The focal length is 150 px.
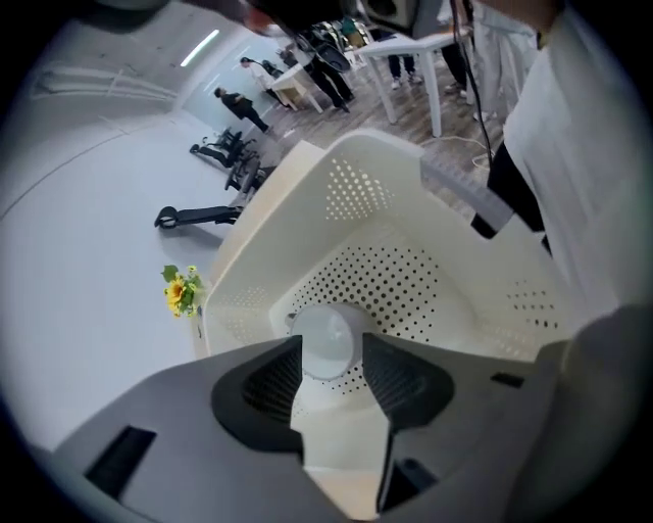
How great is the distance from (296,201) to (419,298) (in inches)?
9.47

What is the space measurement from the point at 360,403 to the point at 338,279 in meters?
0.243

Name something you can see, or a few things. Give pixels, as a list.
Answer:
- cup [330,343]

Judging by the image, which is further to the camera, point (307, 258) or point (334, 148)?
point (307, 258)

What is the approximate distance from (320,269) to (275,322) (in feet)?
0.578

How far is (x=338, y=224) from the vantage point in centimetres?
26.9

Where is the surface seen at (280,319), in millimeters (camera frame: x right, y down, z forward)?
(-113, 138, 347)

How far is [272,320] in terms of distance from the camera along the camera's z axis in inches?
14.08

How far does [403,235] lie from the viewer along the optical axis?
0.250m

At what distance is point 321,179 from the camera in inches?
7.90

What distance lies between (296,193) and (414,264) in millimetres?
214

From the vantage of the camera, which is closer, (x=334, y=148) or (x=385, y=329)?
(x=334, y=148)

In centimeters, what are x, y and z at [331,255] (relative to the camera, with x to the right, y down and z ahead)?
(0.8, -1.2, 31.4)

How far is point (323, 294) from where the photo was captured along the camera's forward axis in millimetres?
303

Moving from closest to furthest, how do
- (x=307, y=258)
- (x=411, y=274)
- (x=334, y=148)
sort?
(x=334, y=148) < (x=411, y=274) < (x=307, y=258)

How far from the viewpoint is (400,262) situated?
0.806ft

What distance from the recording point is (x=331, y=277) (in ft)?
1.001

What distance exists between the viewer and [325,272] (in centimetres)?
31.3
